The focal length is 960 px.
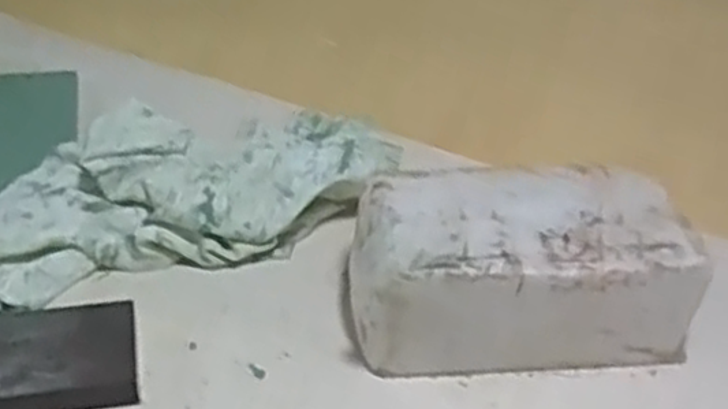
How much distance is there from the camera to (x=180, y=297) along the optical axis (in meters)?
0.68

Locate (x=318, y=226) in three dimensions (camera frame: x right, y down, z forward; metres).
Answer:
(-0.035, 0.017, 0.739)

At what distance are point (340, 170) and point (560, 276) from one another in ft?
0.63

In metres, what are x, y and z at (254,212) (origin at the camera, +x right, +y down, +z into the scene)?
(-0.079, 0.006, 0.693)

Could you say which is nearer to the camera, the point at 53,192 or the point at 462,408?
the point at 462,408

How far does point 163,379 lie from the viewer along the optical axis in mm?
631

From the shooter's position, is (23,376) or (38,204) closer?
(23,376)

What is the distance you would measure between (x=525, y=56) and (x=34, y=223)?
0.51m

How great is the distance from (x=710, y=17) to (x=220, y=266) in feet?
2.12

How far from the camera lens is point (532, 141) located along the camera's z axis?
0.89 meters

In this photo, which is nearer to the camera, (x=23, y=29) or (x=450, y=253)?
(x=450, y=253)

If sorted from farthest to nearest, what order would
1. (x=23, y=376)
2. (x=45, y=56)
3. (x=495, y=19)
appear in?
(x=495, y=19) > (x=45, y=56) > (x=23, y=376)

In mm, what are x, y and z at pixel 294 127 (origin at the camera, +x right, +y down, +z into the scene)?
(-59, -64, 806)

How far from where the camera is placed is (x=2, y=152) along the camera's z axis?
0.77 meters

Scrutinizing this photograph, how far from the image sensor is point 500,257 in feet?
1.97

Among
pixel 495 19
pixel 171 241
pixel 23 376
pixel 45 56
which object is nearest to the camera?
pixel 23 376

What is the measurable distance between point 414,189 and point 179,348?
19.3 cm

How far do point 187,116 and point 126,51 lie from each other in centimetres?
14.8

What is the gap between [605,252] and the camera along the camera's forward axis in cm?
61.6

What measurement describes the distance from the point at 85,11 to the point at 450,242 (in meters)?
0.49

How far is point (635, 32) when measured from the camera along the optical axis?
3.322 feet

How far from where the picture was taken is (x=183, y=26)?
93.2 cm

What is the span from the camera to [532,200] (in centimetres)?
63.6
